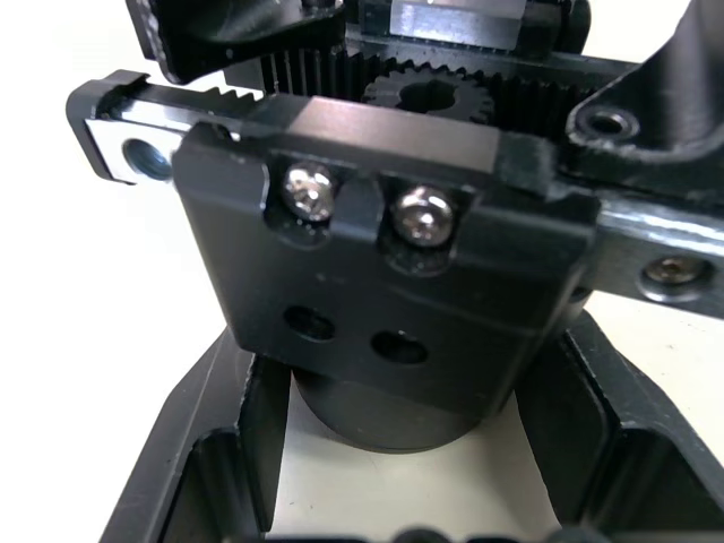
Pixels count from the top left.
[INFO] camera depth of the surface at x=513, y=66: 0.061 metres
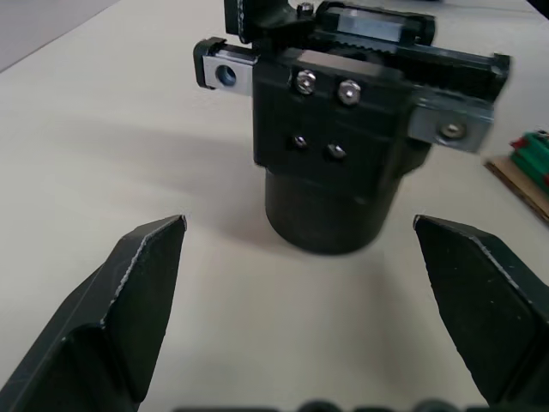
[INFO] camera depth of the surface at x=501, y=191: 0.143 metres
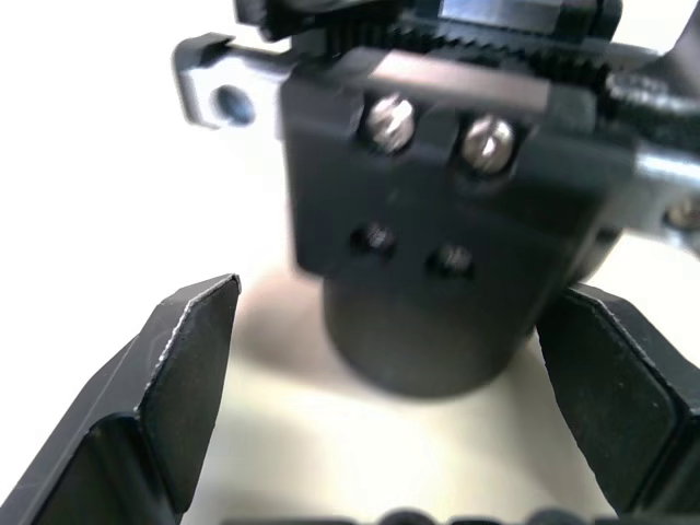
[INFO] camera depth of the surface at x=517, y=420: 0.086 metres
